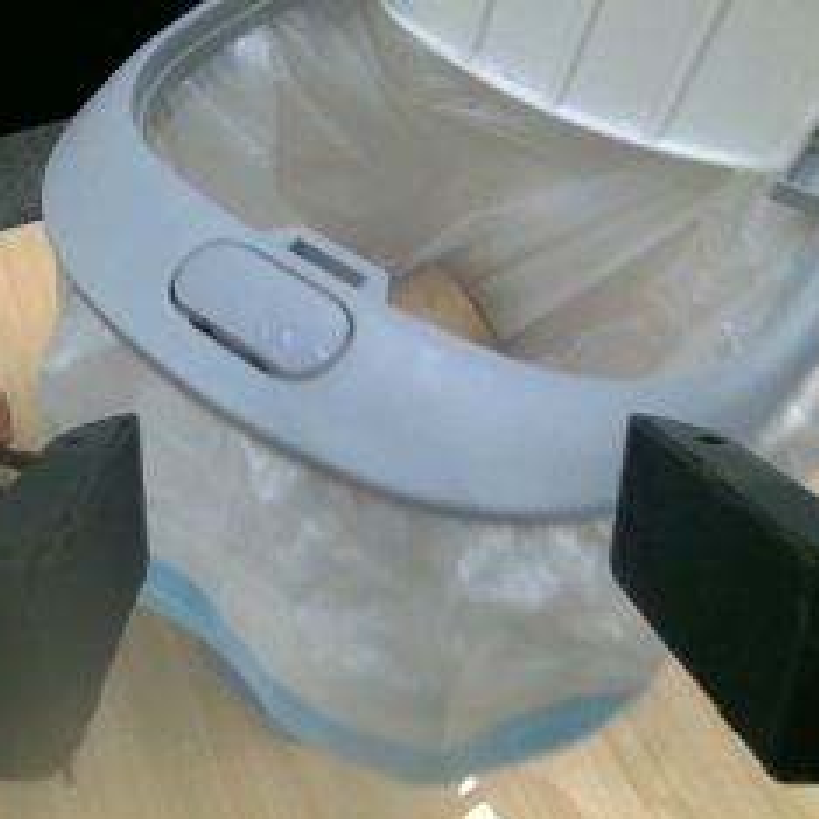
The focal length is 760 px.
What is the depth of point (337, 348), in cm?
15.0
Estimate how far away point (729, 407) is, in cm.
14.6
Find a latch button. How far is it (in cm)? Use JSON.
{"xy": [260, 309], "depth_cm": 15.6}
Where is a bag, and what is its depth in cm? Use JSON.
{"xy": [449, 194], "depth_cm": 32.7}
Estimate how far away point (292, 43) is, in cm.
24.8
